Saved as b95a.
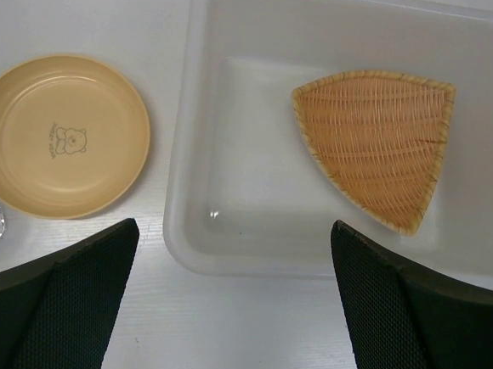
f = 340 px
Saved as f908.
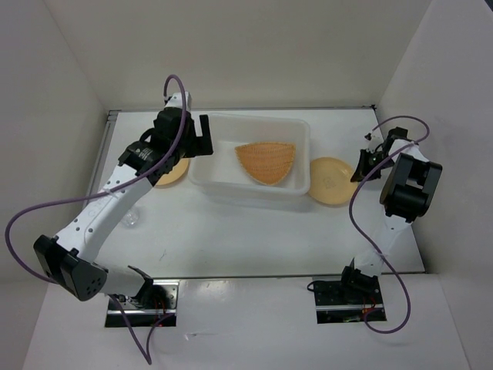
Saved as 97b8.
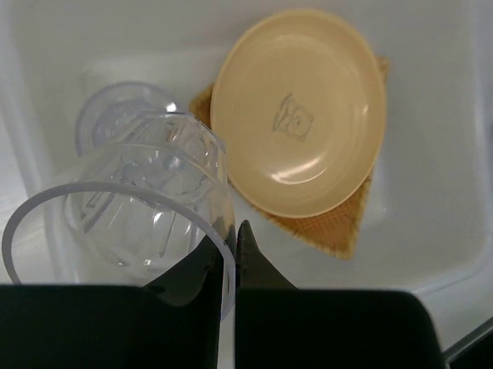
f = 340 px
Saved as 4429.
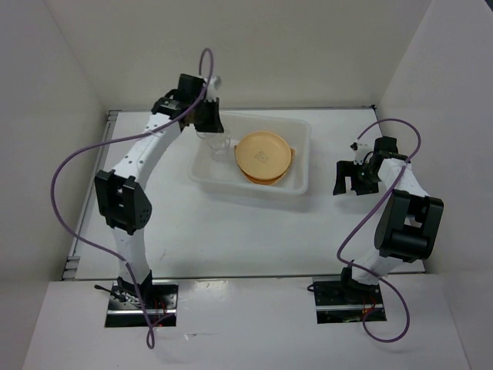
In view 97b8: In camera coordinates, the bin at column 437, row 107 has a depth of 0.47 m.
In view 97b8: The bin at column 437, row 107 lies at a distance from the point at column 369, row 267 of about 0.24 m.
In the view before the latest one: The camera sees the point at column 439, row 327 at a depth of 0.51 m.
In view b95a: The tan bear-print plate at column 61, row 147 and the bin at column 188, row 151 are 0.19 m apart.
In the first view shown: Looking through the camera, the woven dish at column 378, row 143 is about 0.43 m away.
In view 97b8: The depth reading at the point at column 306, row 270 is 0.41 m.
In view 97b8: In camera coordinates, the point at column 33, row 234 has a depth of 0.30 m.
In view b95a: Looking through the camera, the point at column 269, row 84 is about 0.46 m away.
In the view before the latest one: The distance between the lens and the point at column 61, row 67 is 0.31 m.
